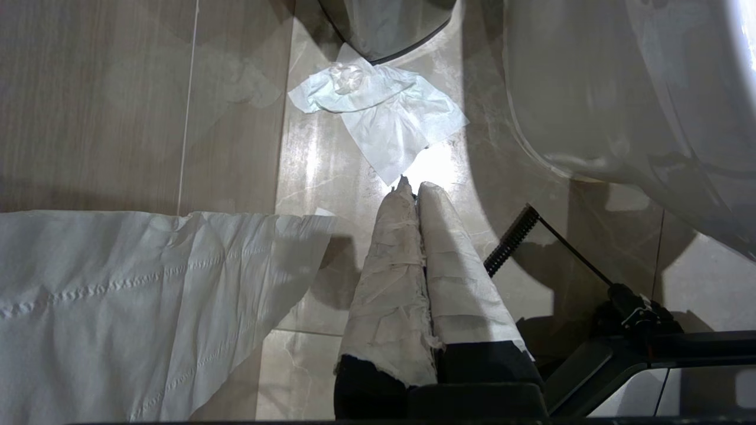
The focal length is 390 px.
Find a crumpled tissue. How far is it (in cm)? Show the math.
Location: (378, 113)
Edge pixels: (330, 66), (426, 147)
Apparent size = sqrt((426 - 330)**2 + (147 - 66)**2) = 126 px
True size ~ 19.8 cm
Depth = focal length * true size / apparent size = 390 * 19.8 / 126 = 61.3 cm
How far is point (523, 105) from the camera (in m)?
0.570
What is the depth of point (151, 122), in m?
0.288
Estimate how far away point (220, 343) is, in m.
0.206
